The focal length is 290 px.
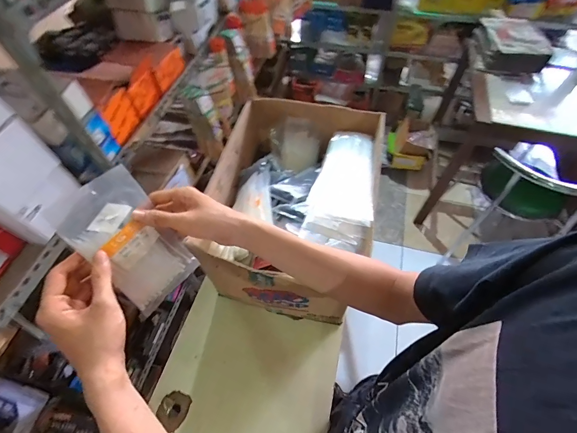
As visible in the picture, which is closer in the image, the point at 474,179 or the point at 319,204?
the point at 319,204

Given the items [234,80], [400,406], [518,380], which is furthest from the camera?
[234,80]

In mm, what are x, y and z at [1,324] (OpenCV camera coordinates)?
(-448, 168, 457)

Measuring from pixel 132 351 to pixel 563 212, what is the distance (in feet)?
5.965

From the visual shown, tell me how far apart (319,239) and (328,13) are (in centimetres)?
185.1

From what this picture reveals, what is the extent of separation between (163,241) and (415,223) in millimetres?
1675

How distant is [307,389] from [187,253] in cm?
45.2

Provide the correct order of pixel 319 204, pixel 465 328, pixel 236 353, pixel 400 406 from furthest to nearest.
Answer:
1. pixel 319 204
2. pixel 236 353
3. pixel 400 406
4. pixel 465 328

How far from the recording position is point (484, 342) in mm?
253

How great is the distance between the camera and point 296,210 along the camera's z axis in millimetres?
596

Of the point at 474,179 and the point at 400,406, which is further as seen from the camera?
the point at 474,179

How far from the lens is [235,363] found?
0.664m

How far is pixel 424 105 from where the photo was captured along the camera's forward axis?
2115 millimetres

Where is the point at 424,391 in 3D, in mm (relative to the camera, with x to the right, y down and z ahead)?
(139, 178, 298)

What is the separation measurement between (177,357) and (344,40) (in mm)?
2172

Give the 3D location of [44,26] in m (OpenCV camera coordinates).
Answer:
(-0.700, -0.545, 0.839)

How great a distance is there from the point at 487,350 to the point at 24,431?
109.5cm

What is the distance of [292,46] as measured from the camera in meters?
1.775

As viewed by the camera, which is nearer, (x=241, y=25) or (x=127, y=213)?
(x=127, y=213)

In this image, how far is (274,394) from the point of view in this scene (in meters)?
0.646

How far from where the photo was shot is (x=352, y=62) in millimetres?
2014

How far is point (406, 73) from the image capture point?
2.033m

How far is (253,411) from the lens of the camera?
0.627 metres
